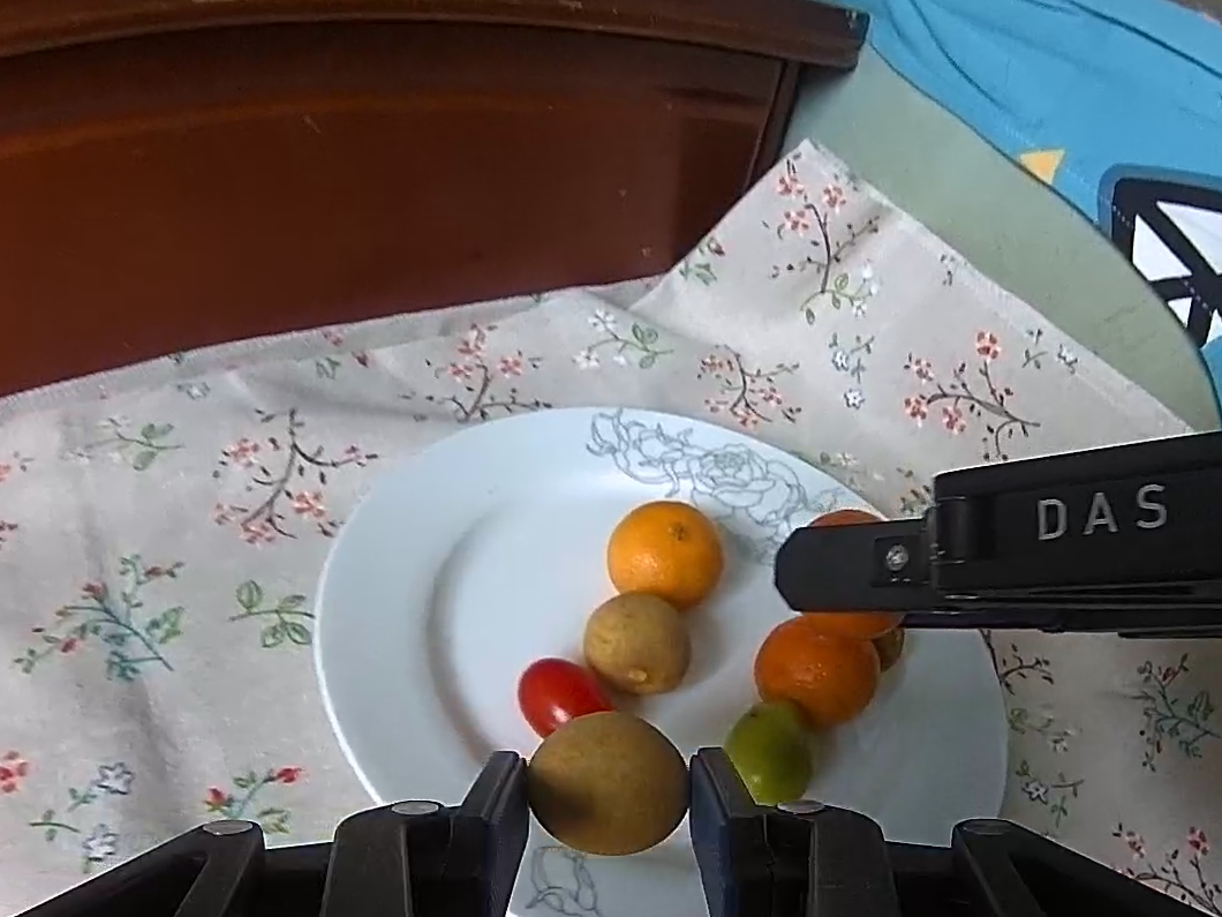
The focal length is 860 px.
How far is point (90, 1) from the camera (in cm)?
16.8
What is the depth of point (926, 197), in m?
0.335
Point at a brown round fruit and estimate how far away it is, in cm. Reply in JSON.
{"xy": [610, 782], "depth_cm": 14.3}
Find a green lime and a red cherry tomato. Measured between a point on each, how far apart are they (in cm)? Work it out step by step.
Green lime: at (767, 749), depth ≈ 20.8 cm
Red cherry tomato: at (559, 692), depth ≈ 21.1 cm
Difference across the image ≈ 5.3 cm
Depth difference = 21.1 − 20.8 = 0.3 cm
Total distance = √(difference across the image² + depth difference²) = √(5.3² + 0.3²) = 5.3 cm
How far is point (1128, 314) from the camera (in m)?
0.273
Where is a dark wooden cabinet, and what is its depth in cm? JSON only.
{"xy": [208, 172], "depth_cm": 24.3}
